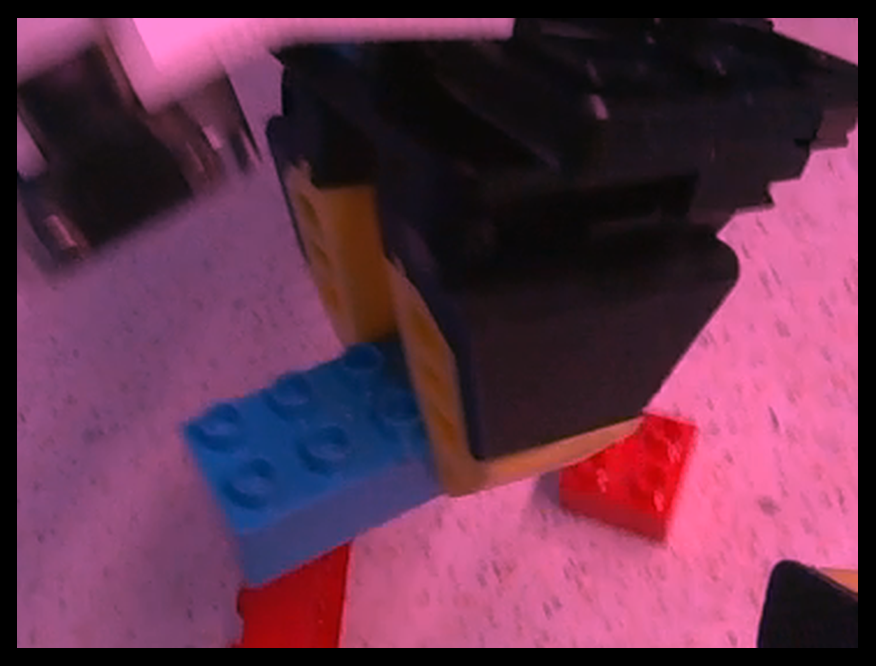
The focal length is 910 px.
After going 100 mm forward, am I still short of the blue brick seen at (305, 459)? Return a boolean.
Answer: False
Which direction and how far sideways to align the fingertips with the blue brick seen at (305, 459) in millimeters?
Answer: 5 mm left
